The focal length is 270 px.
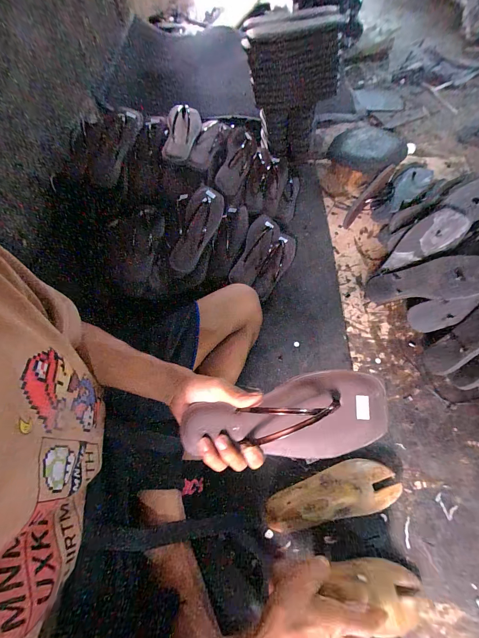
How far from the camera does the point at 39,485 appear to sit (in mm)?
256

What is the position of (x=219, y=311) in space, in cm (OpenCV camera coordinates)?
(-4.0, -1.5, 55.1)

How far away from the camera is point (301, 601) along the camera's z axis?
0.302 meters

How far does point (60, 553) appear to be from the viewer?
0.288 m

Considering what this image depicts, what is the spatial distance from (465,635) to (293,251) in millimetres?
756

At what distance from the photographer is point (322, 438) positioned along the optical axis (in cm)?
30.6

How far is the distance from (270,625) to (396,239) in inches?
27.51

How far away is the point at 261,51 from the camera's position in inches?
29.52

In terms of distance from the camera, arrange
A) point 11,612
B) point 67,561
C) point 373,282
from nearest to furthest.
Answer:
point 11,612 < point 67,561 < point 373,282

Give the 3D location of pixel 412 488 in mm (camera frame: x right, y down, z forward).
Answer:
(306, 300, 487)

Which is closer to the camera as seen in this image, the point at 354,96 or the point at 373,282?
the point at 373,282

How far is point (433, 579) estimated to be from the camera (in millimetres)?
425

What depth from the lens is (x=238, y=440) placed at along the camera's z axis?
1.075ft

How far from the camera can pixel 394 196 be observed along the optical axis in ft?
2.500

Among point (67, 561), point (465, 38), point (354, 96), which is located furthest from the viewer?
point (465, 38)

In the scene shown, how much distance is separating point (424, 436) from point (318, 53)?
39.71 inches

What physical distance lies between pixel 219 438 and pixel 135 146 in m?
0.708

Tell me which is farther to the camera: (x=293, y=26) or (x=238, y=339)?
(x=293, y=26)

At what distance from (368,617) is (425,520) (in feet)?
0.699

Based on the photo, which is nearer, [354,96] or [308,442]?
[308,442]

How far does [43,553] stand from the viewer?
272 millimetres

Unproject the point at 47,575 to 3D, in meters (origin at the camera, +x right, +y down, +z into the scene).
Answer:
(-0.185, 0.248, 0.265)

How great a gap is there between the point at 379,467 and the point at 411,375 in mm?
213
